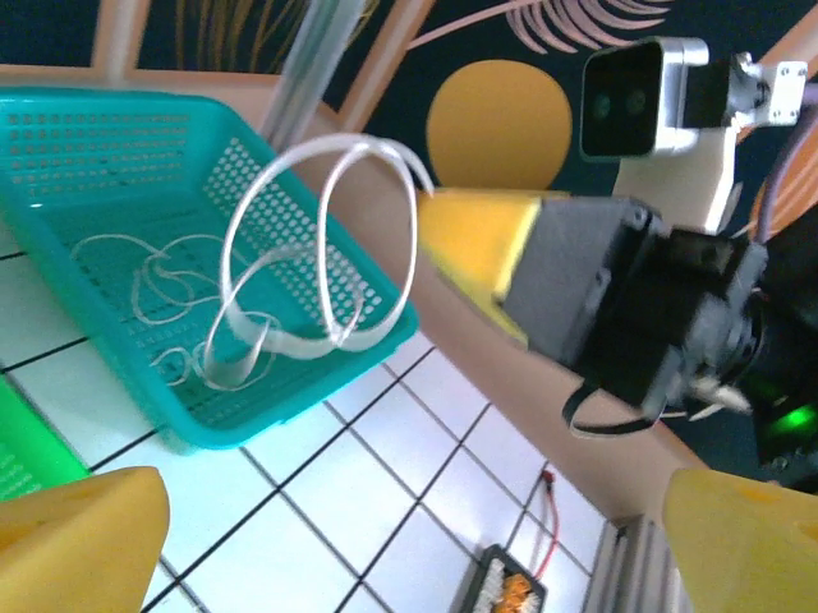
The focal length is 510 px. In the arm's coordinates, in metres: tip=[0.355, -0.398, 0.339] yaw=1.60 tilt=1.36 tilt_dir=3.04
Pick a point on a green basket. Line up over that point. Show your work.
Green basket: at (35, 460)
Where the gripper would land: below the picture
Gap right in the picture ≈ -0.092 m
Gap up in the picture ≈ 0.099 m
Picture right, in the arm's axes = (cos(yaw), sin(yaw)) = (cos(1.60), sin(1.60)) = (-0.029, 1.000)
Picture up, in the arm's axes = (-sin(yaw), cos(yaw)) = (-1.000, -0.029)
Move = gap right × picture right + gap up × picture up = -0.092 × (-0.029, 1.000) + 0.099 × (-1.000, -0.029) = (-0.096, -0.095) m
New position = tip + move = (0.355, -0.398) + (-0.096, -0.095) = (0.259, -0.493) m
Distance to move = √((-0.096)² + (-0.095)²) = 0.135 m
Lined up already (within 0.02 m)? 0.135 ≥ 0.02, so no
